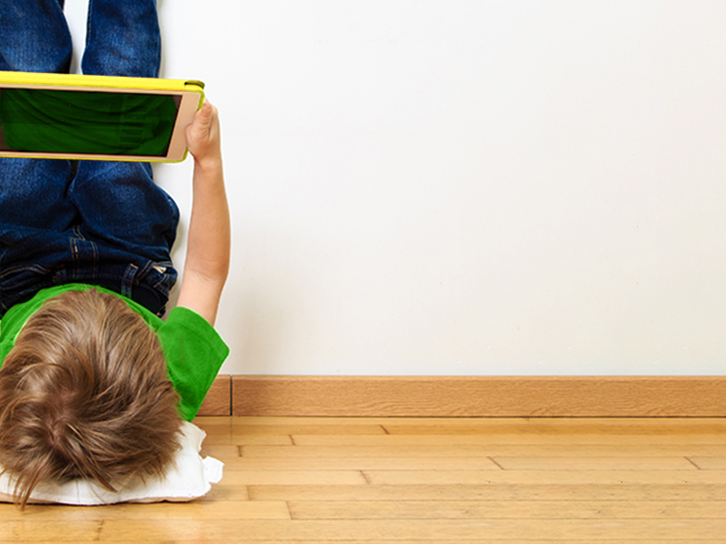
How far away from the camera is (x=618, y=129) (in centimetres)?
126

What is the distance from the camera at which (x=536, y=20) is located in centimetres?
123

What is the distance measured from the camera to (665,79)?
1.27m

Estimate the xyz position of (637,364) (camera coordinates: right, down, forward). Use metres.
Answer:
(0.48, 0.16, 1.29)

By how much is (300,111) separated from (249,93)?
0.29 ft

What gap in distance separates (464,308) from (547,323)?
0.15 m

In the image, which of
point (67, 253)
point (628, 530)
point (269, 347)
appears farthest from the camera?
point (269, 347)

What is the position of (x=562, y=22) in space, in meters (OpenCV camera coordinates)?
(0.34, -0.42, 1.23)

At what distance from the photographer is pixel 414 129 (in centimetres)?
120

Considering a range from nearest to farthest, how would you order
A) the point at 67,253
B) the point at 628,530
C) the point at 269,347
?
the point at 628,530 < the point at 67,253 < the point at 269,347

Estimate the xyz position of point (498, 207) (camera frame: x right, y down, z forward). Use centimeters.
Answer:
(23, -11, 123)

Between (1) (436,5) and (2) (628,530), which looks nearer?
(2) (628,530)

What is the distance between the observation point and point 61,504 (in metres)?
0.70

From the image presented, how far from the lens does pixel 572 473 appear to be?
0.90m

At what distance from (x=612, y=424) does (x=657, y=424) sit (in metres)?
0.08

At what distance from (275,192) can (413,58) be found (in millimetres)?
321

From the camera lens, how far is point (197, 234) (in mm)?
953

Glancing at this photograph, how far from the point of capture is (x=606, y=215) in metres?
1.27

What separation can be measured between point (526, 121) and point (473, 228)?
7.9 inches

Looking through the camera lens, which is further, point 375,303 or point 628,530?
point 375,303

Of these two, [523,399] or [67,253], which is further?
[523,399]

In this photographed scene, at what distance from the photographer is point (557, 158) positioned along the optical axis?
125cm

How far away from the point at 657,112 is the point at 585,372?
18.3 inches
